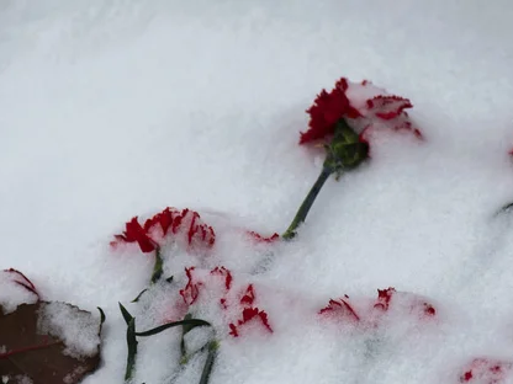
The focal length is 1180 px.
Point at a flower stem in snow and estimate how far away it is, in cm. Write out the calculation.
Position in the image: (333, 163)
Opposite edges: (285, 239), (355, 133)
Apparent size = sqrt((355 - 285)^2 + (239 - 133)^2) = 127 px
Physical size: about 7.4 cm
Depth = focal length * physical size / apparent size = 1180 * 7.4 / 127 = 68.8 cm
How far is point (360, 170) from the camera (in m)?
0.693
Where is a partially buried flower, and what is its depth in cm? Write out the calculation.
Position in the image: (349, 131)
Opposite edges: (283, 236), (381, 89)
Apparent size = sqrt((381 - 283)^2 + (236 - 89)^2) = 177 px
Physical size: about 10.4 cm
Depth = focal length * physical size / apparent size = 1180 * 10.4 / 177 = 69.3 cm
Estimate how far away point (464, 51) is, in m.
0.752
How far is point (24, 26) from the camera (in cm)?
79.5
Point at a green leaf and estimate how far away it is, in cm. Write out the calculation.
Position in the image: (173, 324)
Opposite edges: (135, 334), (207, 321)
Apparent size = sqrt((207 - 135)^2 + (334 - 321)^2) = 73 px
Physical size: about 3.8 cm
Depth = focal length * physical size / apparent size = 1180 * 3.8 / 73 = 61.4 cm
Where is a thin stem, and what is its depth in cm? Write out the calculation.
Position in the image: (308, 202)
Opposite edges: (286, 239), (329, 158)
Apparent size = sqrt((329 - 286)^2 + (239 - 158)^2) = 92 px
Physical size: about 5.2 cm
Depth = focal length * physical size / apparent size = 1180 * 5.2 / 92 = 66.7 cm
